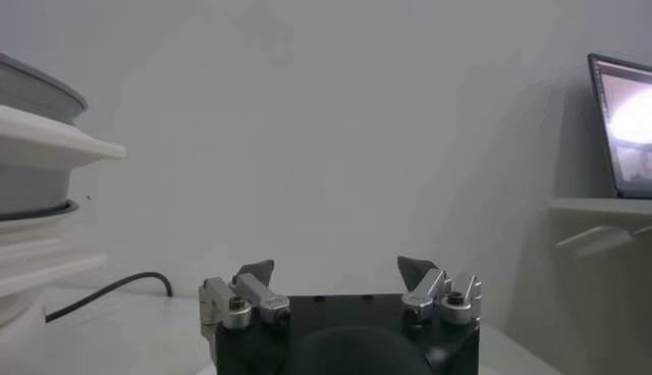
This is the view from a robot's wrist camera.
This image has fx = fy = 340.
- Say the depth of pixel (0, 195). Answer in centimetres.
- 15.3 centimetres.
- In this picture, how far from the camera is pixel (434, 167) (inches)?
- 22.7 inches.
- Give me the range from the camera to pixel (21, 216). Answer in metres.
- 0.159 metres.
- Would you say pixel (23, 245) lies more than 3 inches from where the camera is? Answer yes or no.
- Yes.
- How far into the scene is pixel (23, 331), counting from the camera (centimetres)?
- 18.1 centimetres.
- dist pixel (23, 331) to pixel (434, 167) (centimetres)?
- 54.0 centimetres.
